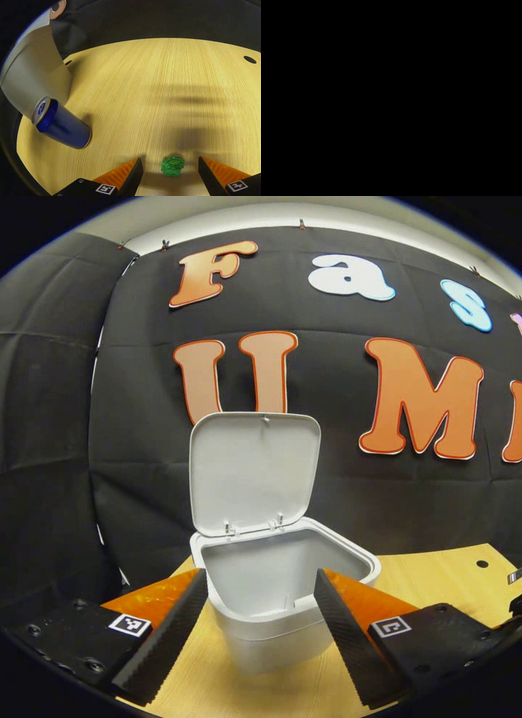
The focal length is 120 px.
What's the z-distance of pixel (x=245, y=58) from the camera? (Unit: cm) No need to be exact.
23 centimetres

Where along the depth axis is pixel (x=260, y=123), counting from the camera? (Unit: cm) No need to be exact.
11 centimetres

does pixel (x=125, y=43) sit closer to the lens than pixel (x=109, y=167) does
(yes/no)
no

Depth to pixel (x=109, y=90), please. (Unit: cm) No need to be exact.
26 centimetres

Measure how much further back pixel (x=102, y=66) is relative to pixel (x=210, y=120). (Unit: cm) No need to be exact.
19 centimetres

